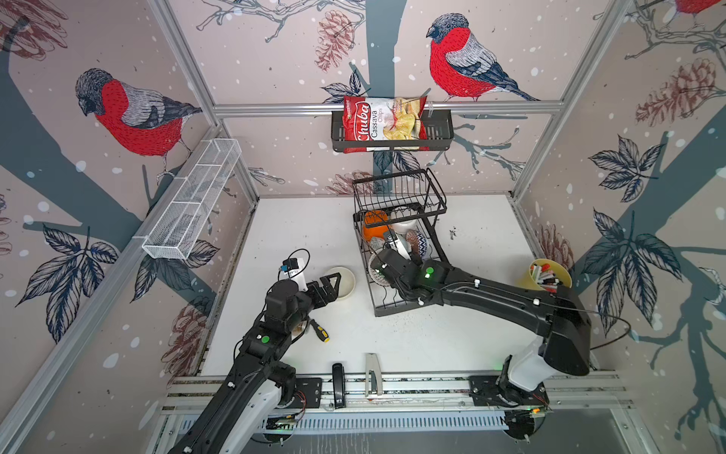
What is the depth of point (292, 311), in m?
0.607
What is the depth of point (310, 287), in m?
0.688
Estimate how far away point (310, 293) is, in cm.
69.4
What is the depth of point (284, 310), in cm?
58.5
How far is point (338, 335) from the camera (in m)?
0.853
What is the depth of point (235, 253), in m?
1.106
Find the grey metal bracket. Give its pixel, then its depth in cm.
(371, 361), 77.8 cm
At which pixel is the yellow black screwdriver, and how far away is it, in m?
(321, 333), 0.835 m
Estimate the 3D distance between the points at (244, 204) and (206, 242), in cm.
33.2
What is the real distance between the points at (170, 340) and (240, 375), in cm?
41.1
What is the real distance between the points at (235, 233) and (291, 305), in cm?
69.0
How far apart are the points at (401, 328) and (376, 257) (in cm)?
35.4
